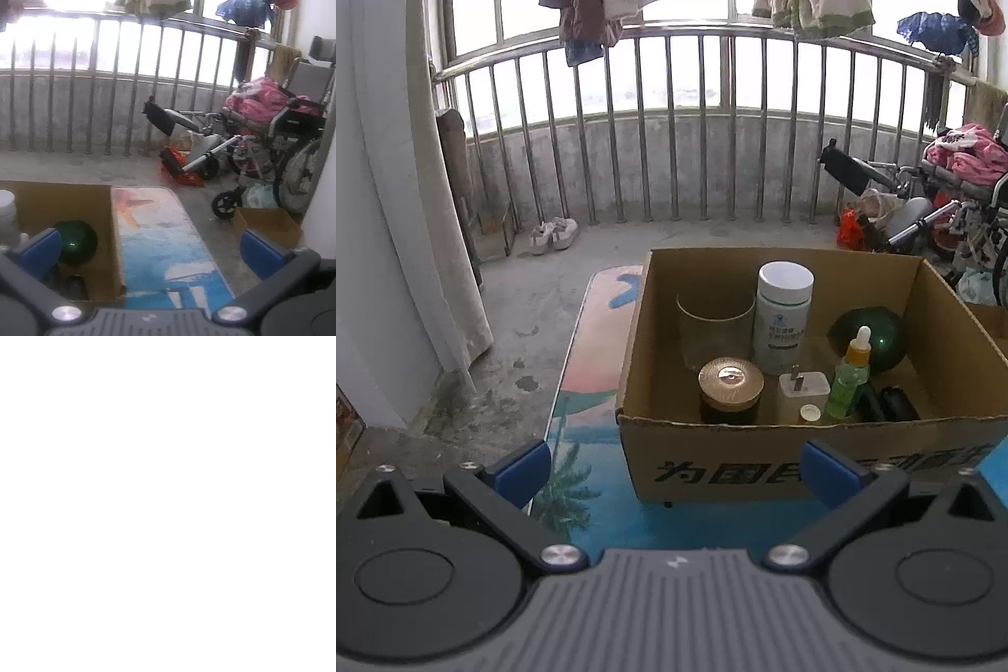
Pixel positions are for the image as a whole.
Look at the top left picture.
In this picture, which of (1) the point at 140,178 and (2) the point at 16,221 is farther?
(1) the point at 140,178

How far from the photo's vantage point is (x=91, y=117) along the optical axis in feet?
6.62

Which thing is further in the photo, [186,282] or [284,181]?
[284,181]

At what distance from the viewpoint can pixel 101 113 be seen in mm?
2023

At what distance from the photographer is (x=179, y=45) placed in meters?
1.90

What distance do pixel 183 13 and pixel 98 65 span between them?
72.9 cm

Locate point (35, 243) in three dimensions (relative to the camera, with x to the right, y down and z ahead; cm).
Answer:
(-5.2, 3.0, 9.9)

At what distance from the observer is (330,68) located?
1435mm

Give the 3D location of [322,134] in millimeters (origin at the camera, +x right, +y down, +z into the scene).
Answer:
(800, -168, 1287)

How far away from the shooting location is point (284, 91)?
1.40 metres

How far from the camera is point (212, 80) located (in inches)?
81.49

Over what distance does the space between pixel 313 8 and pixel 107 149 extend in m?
1.97

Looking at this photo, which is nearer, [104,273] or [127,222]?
[104,273]

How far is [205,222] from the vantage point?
4.817 feet

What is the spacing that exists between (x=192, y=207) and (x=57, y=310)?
155.4 centimetres

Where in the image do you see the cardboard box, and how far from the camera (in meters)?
(113, 236), 0.348 meters

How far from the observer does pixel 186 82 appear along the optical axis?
2.04 metres

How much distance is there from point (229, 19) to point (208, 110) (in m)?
0.75
